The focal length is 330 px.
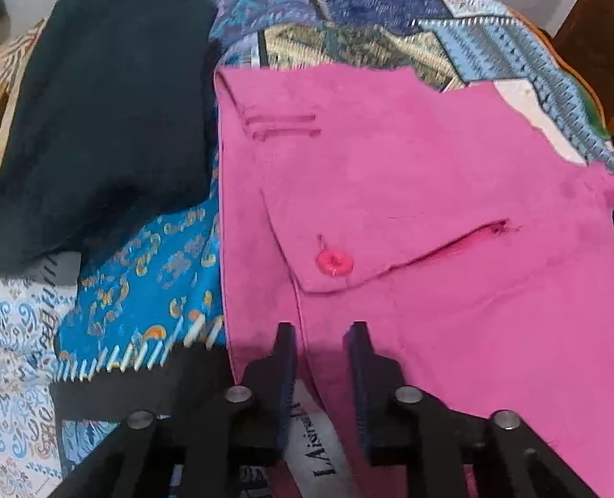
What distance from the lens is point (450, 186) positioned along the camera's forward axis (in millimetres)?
192

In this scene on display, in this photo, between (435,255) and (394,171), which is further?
(394,171)

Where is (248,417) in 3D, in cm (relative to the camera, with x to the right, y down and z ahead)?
(-1.5, 4.2, 7.2)

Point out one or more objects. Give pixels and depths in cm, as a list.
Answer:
- pink button (335, 263): 14.1 cm
- white label (321, 450): 8.5 cm
- dark navy garment (110, 123): 18.0 cm

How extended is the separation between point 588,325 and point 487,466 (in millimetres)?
144

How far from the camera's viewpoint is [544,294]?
147mm

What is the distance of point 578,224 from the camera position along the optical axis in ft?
0.54

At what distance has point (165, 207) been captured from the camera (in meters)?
0.19

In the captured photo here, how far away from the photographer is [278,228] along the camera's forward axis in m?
0.14

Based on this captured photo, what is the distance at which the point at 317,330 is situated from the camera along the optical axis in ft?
0.40

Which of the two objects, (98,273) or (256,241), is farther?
(98,273)

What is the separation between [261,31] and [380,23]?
0.20 m

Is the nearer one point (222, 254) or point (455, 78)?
point (222, 254)

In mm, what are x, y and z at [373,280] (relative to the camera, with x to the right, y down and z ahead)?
(29, 14, 142)

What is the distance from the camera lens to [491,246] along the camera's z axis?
0.528 ft

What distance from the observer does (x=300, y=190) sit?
0.529ft

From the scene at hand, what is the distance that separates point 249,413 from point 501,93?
39.8 centimetres

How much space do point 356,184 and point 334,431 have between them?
0.428 ft
